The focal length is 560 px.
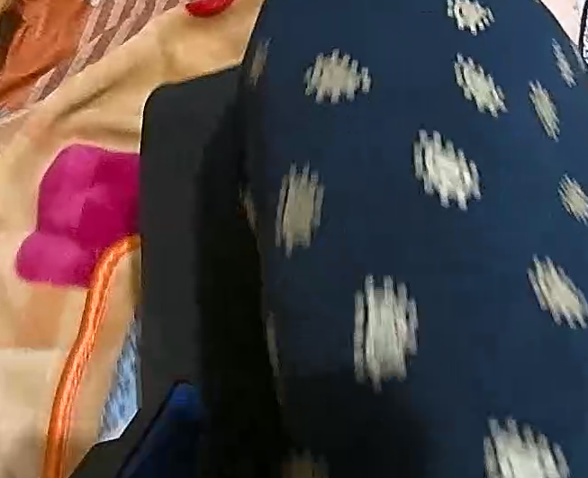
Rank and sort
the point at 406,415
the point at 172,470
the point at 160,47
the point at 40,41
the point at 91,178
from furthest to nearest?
the point at 40,41 > the point at 160,47 > the point at 91,178 > the point at 172,470 > the point at 406,415

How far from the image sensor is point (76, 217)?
0.916 ft

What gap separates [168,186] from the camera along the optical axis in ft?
0.567

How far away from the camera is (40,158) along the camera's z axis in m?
0.295

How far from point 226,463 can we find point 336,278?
0.084 meters

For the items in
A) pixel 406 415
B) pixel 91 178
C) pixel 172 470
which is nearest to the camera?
pixel 406 415

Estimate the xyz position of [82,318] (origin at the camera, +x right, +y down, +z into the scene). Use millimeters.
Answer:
(-101, 36, 246)

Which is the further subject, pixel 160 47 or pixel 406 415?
pixel 160 47

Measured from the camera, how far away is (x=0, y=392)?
22.3 cm

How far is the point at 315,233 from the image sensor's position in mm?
85

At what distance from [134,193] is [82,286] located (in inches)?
2.24

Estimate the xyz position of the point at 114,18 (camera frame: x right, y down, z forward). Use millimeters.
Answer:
(-196, -227, 530)

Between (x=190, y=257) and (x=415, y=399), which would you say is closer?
(x=415, y=399)

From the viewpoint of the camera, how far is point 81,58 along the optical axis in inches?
19.68

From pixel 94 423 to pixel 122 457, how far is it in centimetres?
14.4

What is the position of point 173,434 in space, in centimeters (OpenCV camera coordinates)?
(-2.3, 3.6, 9.6)

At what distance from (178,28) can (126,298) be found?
0.200 m

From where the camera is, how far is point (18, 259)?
262 mm

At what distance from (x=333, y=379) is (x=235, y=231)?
0.087m

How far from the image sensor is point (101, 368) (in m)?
0.229

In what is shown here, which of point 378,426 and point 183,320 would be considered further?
point 183,320

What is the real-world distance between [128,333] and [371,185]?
0.182 metres

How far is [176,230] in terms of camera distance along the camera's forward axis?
0.166 m
